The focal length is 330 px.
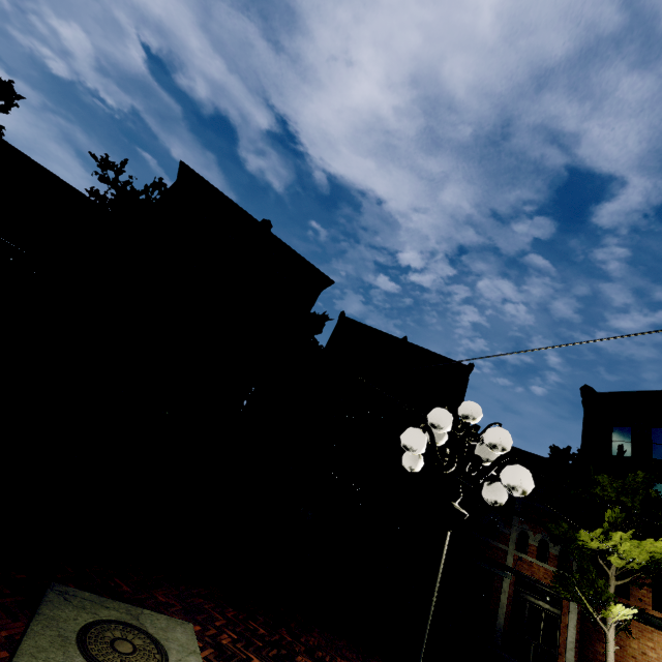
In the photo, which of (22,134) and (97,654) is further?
(22,134)

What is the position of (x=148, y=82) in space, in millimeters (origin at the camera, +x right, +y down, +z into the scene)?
(-43160, -58810, 78250)

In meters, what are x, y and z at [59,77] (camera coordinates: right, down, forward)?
(-58.50, -54.71, 71.31)

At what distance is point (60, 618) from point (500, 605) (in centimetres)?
2069

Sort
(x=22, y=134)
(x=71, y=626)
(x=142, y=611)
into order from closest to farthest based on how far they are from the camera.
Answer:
(x=71, y=626), (x=142, y=611), (x=22, y=134)

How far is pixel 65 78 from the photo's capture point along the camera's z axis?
235 feet

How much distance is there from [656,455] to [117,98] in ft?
353

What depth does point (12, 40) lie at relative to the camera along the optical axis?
66.9m

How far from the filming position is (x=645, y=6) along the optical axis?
76688 millimetres

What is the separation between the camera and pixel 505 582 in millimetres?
17375

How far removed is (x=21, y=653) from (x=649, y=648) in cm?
2283

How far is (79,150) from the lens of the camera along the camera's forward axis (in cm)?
7519

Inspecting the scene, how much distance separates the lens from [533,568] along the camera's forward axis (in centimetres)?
1759

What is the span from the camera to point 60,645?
3395 mm

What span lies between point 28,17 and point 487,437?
11077 cm

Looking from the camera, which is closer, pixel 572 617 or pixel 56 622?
pixel 56 622

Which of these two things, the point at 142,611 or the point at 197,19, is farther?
the point at 197,19

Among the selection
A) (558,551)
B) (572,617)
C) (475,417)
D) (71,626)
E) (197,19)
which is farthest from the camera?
(197,19)

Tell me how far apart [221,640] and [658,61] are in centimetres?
12874

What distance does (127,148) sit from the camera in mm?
79125

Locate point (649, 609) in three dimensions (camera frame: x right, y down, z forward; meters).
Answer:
(14.45, 12.67, 15.04)

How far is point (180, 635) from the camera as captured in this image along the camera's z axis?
179 inches

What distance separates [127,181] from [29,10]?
96685 mm
